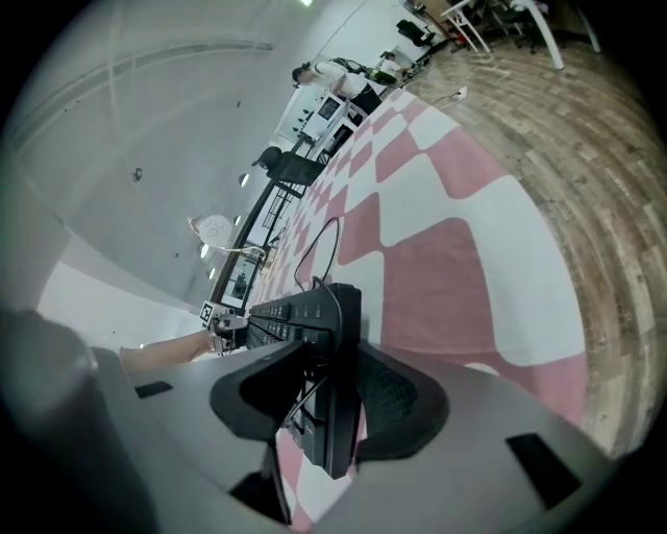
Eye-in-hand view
**distance camera point [442, 345]
A: 3.5 cm
B: 7.6 cm**
B

